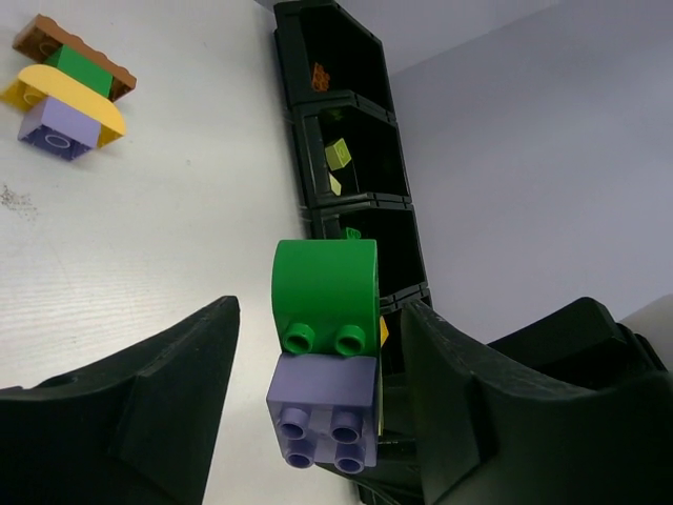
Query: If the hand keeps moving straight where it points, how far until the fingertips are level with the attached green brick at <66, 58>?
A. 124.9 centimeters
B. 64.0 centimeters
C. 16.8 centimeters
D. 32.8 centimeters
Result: C.
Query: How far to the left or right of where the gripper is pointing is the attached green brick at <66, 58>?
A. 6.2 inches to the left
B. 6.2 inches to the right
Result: A.
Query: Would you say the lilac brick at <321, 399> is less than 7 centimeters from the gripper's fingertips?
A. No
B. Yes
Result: B.
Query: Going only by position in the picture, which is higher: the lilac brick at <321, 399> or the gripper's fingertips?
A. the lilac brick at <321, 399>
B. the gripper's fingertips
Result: B.
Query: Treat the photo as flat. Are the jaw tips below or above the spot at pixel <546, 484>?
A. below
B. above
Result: B.
